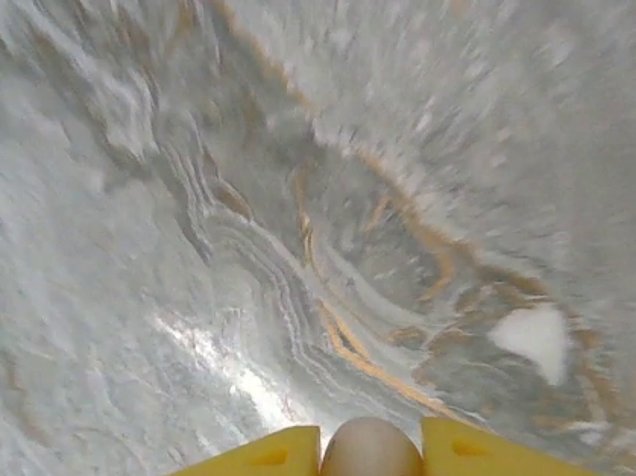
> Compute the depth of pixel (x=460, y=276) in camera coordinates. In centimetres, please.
Approx. 15.7 centimetres
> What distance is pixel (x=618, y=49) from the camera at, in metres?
Approx. 0.139 metres
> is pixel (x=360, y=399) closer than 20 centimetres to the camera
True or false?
True
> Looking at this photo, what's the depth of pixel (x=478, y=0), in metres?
Approx. 0.149 metres
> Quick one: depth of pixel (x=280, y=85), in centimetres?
Approx. 16.9 centimetres
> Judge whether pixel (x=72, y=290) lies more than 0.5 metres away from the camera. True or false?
False
